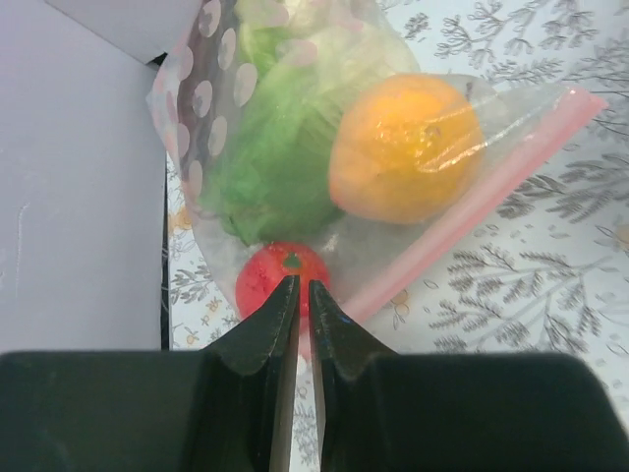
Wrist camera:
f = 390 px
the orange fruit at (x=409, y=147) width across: 6.9 cm
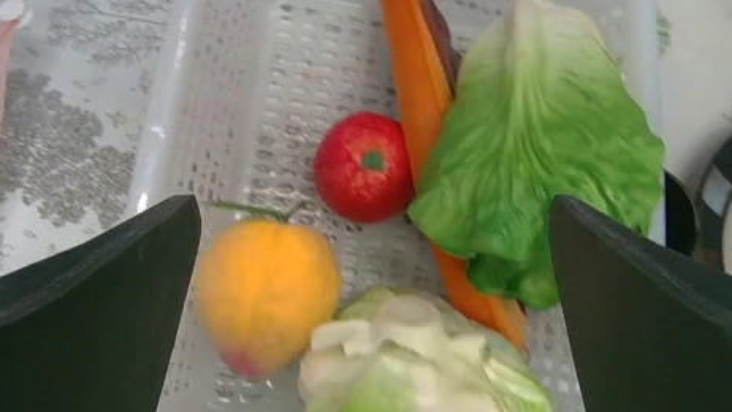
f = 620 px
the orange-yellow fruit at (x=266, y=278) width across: 7.4 cm
